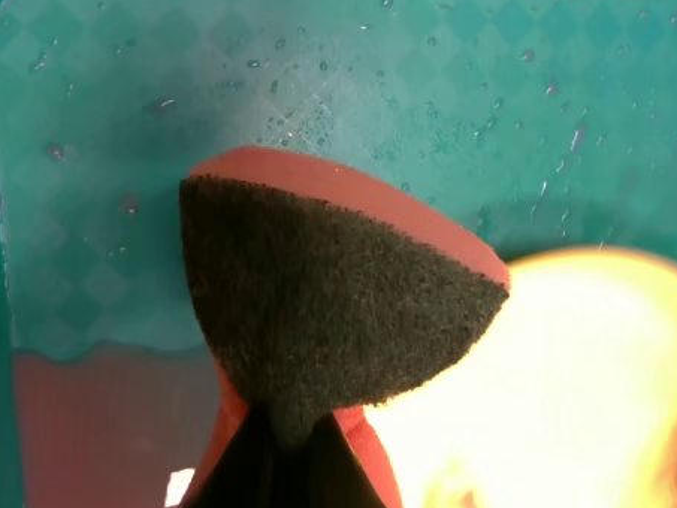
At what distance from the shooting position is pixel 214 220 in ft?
0.260

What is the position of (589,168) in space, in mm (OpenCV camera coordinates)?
(95, -33, 196)

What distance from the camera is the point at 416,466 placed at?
0.636 feet

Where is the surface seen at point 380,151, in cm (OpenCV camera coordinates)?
(1.4, -3.6, 17.3)

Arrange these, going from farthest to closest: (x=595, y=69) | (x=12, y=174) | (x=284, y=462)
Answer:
(x=595, y=69)
(x=12, y=174)
(x=284, y=462)

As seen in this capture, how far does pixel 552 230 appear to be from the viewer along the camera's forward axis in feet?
0.645

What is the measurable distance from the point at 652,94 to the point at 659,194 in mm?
39

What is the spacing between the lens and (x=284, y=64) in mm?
159

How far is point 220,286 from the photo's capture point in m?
0.080

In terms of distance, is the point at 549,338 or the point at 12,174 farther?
the point at 549,338

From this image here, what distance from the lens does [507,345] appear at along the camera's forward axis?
19.6cm

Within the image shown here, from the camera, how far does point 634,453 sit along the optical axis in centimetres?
22.0

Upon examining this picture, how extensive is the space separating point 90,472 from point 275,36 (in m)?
0.166

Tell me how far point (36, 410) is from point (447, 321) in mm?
149

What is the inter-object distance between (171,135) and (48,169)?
0.040 metres

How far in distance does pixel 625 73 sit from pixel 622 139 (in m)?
0.024

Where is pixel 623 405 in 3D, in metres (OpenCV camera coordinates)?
(0.118, 0.063, 0.214)

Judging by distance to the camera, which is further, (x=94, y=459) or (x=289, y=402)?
(x=94, y=459)

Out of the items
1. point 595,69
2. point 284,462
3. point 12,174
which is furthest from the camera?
point 595,69

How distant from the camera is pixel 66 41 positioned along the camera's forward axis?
0.141 m

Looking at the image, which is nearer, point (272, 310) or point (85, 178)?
point (272, 310)

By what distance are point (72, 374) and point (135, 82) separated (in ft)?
0.330

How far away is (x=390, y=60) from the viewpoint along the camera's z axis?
0.553ft
